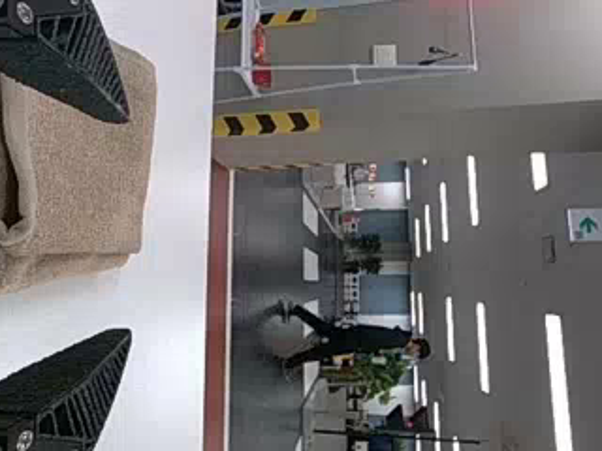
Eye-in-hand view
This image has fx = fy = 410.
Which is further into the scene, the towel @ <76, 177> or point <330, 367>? point <330, 367>
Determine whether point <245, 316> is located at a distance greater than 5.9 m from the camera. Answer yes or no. no
